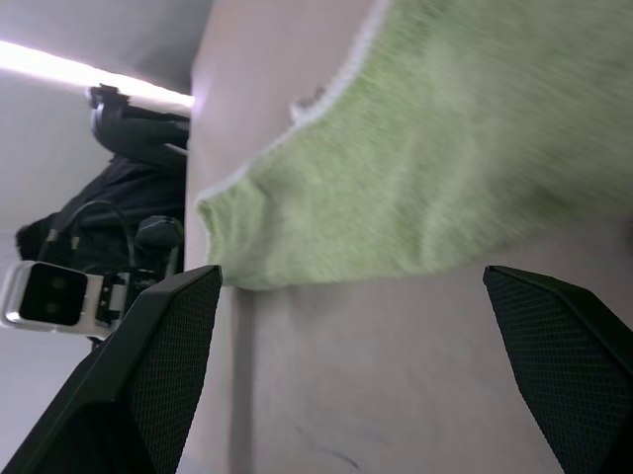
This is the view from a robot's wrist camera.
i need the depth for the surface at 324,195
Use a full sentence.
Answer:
The surface at 324,195 has a depth from the camera of 9.4 in.
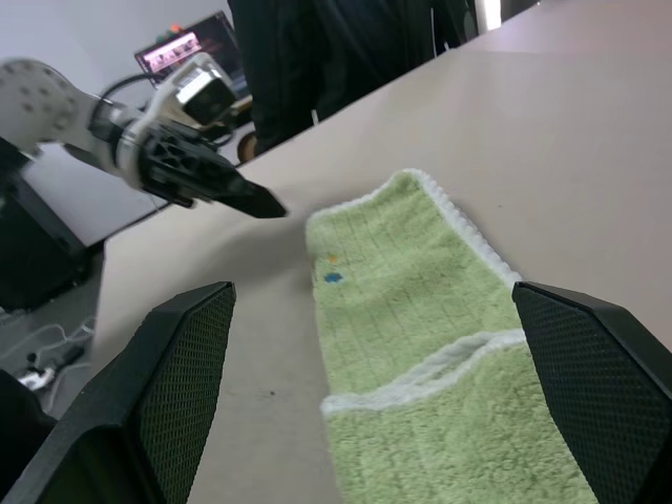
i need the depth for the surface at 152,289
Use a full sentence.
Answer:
The surface at 152,289 has a depth from the camera of 15.9 in.
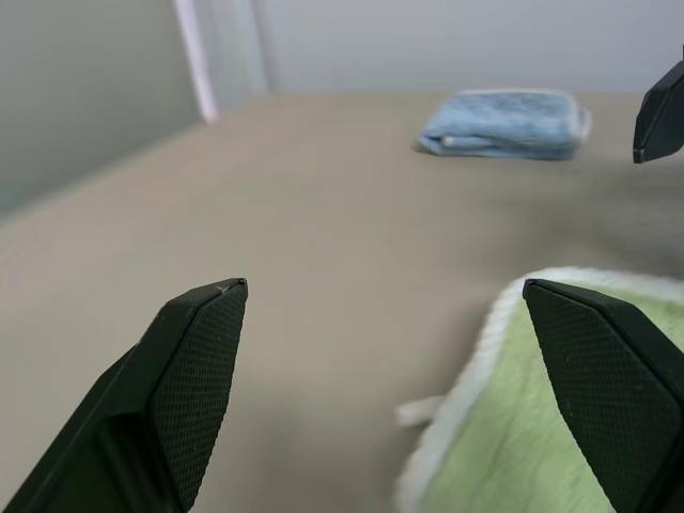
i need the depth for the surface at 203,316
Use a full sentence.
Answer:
The surface at 203,316 has a depth from the camera of 3.0 in.
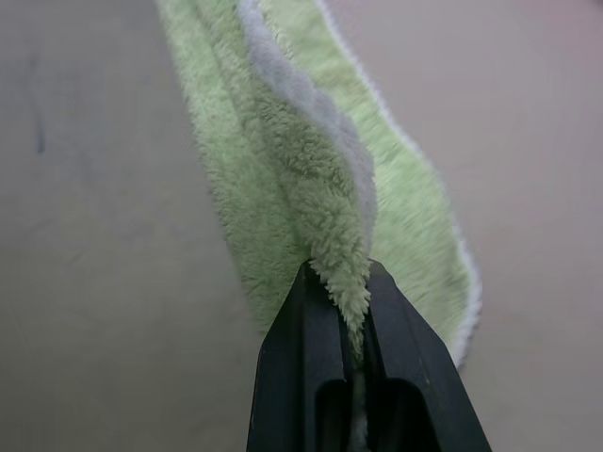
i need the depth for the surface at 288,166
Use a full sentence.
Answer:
The surface at 288,166 has a depth from the camera of 3.4 in.
